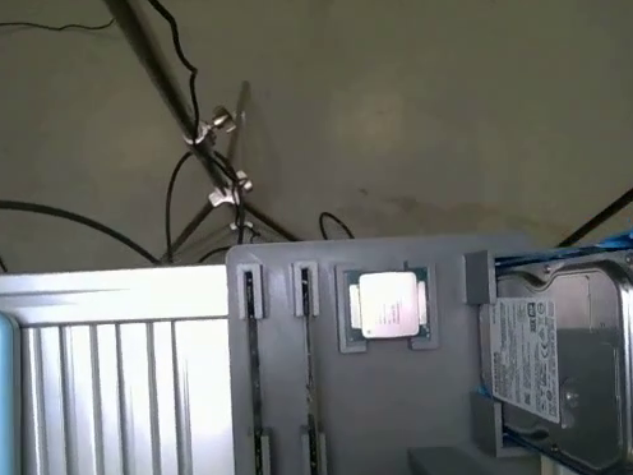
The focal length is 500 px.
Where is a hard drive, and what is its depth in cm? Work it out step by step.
Position in the image: (563, 326)
Endpoints: (560, 259), (568, 464)
Apparent span = sqrt((568 - 560)^2 + (464 - 259)^2) = 205 px
Actual span ≈ 9.9 cm
Distance from the camera = focal length * actual span / apparent span = 500 * 9.9 / 205 = 24.1 cm
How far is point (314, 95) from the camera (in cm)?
118.6
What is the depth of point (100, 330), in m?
0.348
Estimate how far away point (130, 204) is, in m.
1.188
